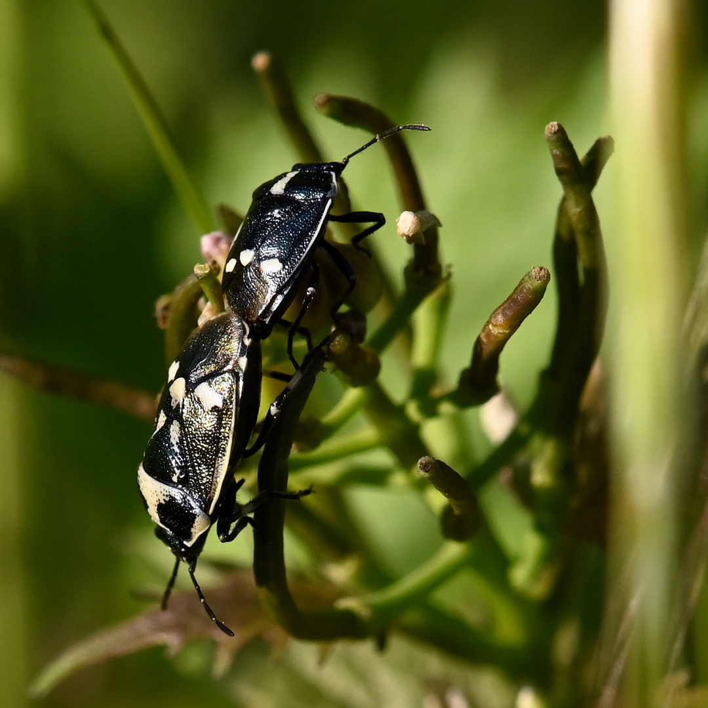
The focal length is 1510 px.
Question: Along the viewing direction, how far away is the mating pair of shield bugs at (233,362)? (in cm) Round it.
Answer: 4 cm.

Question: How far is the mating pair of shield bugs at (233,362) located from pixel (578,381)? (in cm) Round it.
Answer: 1 cm.

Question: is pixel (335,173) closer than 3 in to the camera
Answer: Yep.

